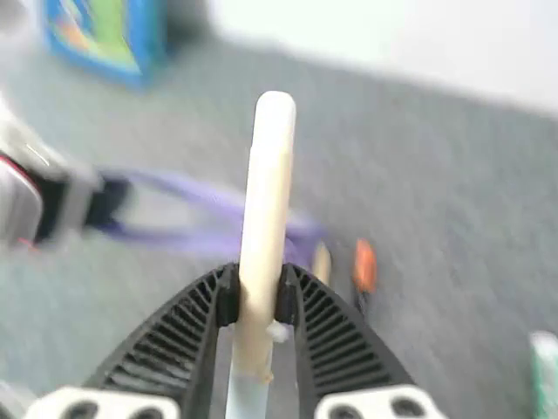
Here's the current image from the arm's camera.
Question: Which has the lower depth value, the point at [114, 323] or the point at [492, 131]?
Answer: The point at [114, 323]

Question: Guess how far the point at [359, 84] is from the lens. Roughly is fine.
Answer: 52 cm

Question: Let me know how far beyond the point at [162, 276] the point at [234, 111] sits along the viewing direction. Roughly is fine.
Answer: 12 cm

